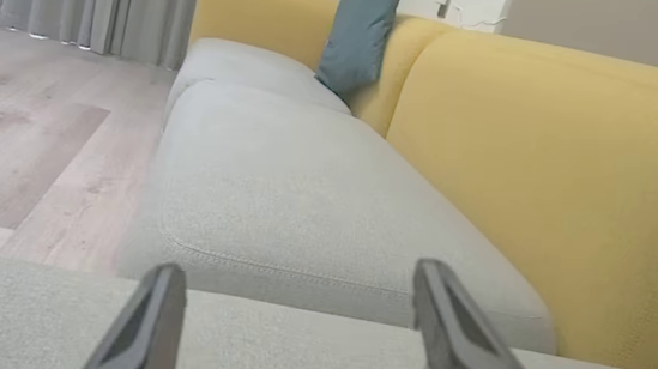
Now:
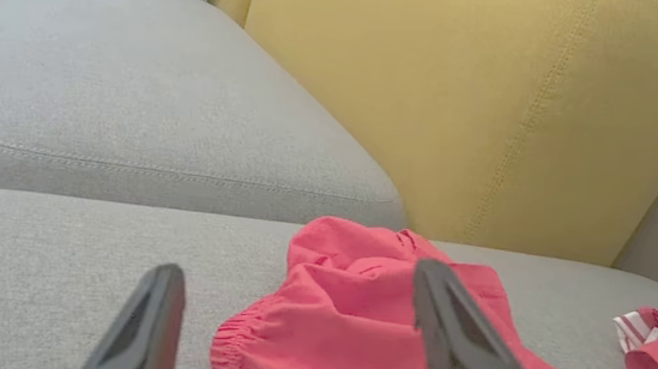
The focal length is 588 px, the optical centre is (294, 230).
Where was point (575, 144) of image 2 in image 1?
out of view
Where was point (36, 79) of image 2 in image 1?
[223, 194]
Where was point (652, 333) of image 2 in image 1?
out of view
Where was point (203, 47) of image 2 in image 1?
[355, 162]
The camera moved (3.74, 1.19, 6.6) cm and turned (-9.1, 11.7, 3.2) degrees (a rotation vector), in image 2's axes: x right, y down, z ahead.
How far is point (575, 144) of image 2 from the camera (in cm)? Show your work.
Same point in image 1: out of view, so can't triangulate
Depth by eye ≈ 69.7 cm
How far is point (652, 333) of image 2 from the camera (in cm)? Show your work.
Same point in image 1: out of view, so can't triangulate
Depth by eye ≈ 43.8 cm
